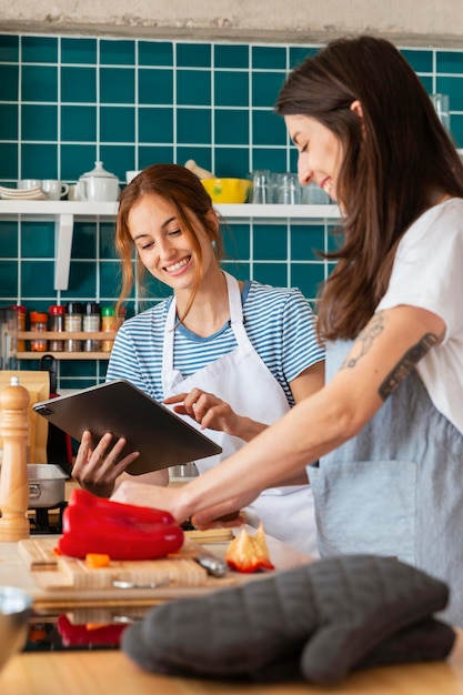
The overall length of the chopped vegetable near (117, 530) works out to 13 cm.
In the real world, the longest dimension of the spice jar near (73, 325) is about 13 cm.
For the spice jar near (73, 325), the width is 4 cm.
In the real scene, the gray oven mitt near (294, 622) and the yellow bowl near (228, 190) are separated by 276 cm, point to point.
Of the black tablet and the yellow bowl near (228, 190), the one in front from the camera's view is the black tablet.
